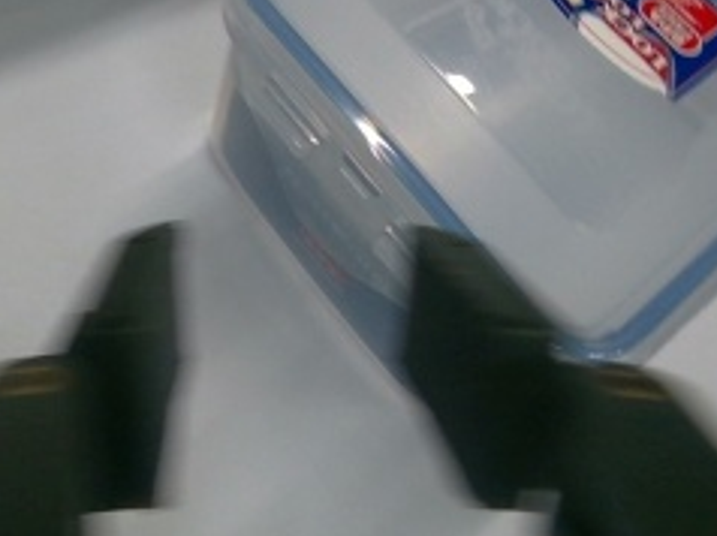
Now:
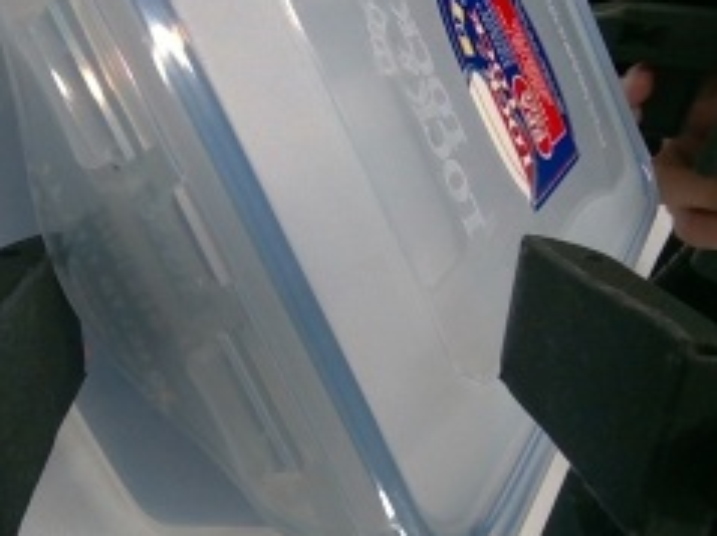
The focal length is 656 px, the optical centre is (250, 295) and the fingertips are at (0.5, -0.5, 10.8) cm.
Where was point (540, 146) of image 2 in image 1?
[683, 46]
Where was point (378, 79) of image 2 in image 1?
[480, 54]
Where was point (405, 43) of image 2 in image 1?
[504, 20]
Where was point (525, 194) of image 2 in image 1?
[659, 90]
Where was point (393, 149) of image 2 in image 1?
[502, 95]
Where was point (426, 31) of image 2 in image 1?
[525, 3]
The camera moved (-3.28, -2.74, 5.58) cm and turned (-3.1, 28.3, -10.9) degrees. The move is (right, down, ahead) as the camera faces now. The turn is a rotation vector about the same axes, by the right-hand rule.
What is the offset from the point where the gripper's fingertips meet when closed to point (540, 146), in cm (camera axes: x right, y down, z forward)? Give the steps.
Same point in image 1: (683, 46)
Lens distortion: small
Corrected for the turn = (683, 46) rotated by (3.1, -28.3, 10.9) degrees = (348, 98)
Parallax in x = 348 - 540 = -192 px
Pixels from centre = 348 - 250 = 98 px
Depth = (focal length * move right - pixels from centre * move ahead) / parallax = (656 * (-3.28) - 98 * 5.58) / (-192) = (-2151.68 - 546.84) / (-192) = -2698.52 / (-192) = 14.1 cm
Right of the camera = (x - centre x) * depth / focal length = (540 - 250) * 14.1 / 656 = 6.2 cm
Down from the camera = (y - centre y) * depth / focal length = (146 - 295) * 14.1 / 656 = -3.2 cm
Offset = (right, down, depth) - fingertips = (6.2, -3.2, 14.1) - (0.5, -0.5, 10.8) = (5.7, -2.7, 3.3) cm
Is that point where the fingertips would close? no
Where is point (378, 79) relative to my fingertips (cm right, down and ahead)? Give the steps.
Same point in image 1: (480, 54)
Lens distortion: small
Corrected for the turn = (480, 54) rotated by (3.1, -28.3, 10.9) degrees = (192, 44)
Parallax in x = 192 - 378 = -186 px
Pixels from centre = 192 - 250 = -58 px
Depth = (focal length * move right - pixels from centre * move ahead) / parallax = (656 * (-3.28) - (-58) * 5.58) / (-186) = (-2151.68 - (-323.64)) / (-186) = -1828.04 / (-186) = 9.8 cm
Right of the camera = (x - centre x) * depth / focal length = (378 - 250) * 9.8 / 656 = 1.9 cm
Down from the camera = (y - centre y) * depth / focal length = (79 - 295) * 9.8 / 656 = -3.2 cm
Offset = (right, down, depth) - fingertips = (1.9, -3.2, 9.8) - (0.5, -0.5, 10.8) = (1.4, -2.7, -1.0) cm
Is that point where the fingertips would close? no
